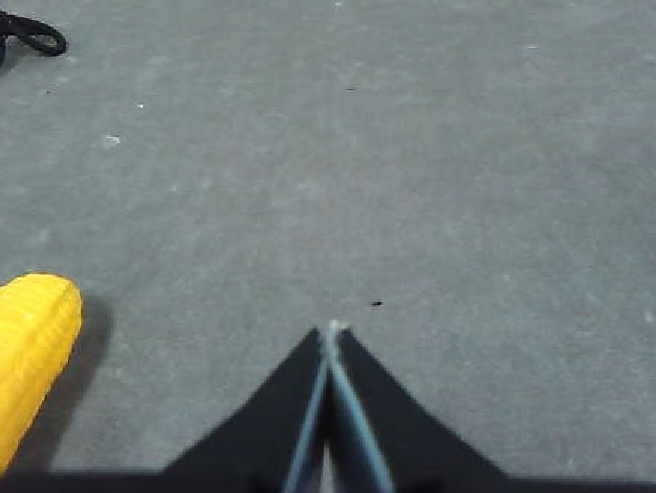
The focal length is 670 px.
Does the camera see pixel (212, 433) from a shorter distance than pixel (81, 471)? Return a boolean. True
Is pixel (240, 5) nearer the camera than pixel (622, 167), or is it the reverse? Pixel (622, 167)
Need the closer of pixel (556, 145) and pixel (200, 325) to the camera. Pixel (200, 325)
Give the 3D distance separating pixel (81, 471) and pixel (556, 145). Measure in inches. Approx. 13.3 inches
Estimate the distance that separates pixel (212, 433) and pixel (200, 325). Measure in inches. Approx. 8.6 inches
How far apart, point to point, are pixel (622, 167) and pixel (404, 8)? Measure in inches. Approx. 13.0 inches
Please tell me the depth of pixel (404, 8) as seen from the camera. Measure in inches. Approx. 26.1 inches
